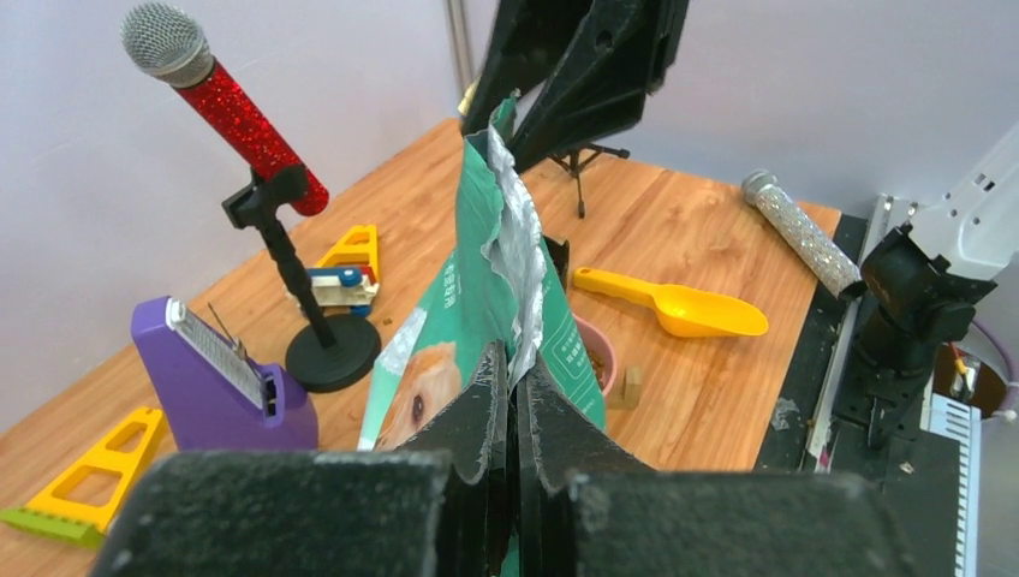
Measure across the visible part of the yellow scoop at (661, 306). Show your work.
Actual span ≈ 22.6 cm
Opposite edges: (575, 287), (765, 330)
Apparent span = √((765 − 575)² + (330 − 287)²) = 195 px
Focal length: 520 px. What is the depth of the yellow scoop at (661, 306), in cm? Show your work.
Depth = focal length × actual span / apparent span = 520 × 22.6 / 195 = 60.3 cm
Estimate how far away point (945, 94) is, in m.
0.63
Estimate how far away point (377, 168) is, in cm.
90.7
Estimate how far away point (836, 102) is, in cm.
69.8
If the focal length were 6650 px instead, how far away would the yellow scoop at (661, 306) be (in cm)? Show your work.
Depth = focal length × actual span / apparent span = 6650 × 22.6 / 195 = 770.7 cm
